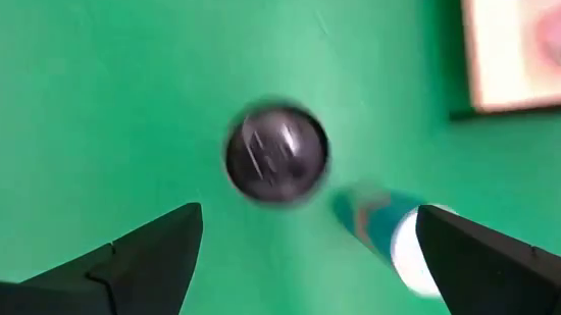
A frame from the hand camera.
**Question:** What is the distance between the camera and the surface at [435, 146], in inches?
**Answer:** The camera is 13.4 inches from the surface at [435, 146].

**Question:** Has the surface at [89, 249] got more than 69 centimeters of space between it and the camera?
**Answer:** No.

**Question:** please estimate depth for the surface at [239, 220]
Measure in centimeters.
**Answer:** Estimated at 32.1 centimeters.

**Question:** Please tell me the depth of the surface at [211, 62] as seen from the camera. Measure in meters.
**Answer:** It's roughly 0.314 meters from the lens.

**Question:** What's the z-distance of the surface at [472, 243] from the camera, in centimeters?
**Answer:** Roughly 7.9 centimeters.

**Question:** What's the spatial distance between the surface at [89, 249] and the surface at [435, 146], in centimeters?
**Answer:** They're about 35.4 centimeters apart.

